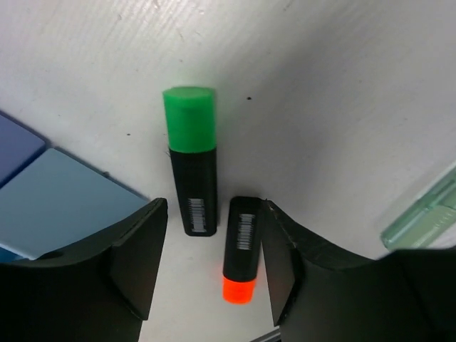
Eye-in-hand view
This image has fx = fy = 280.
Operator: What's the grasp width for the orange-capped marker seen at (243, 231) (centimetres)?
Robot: ~2.5 centimetres.
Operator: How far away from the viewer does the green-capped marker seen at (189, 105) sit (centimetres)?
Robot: ~14.1 centimetres.
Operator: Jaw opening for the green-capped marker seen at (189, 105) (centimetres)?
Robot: ~2.5 centimetres.
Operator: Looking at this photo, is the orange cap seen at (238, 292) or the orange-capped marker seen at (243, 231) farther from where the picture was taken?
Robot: The orange cap.
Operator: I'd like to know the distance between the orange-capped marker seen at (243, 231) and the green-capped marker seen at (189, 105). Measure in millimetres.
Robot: ~97 millimetres.
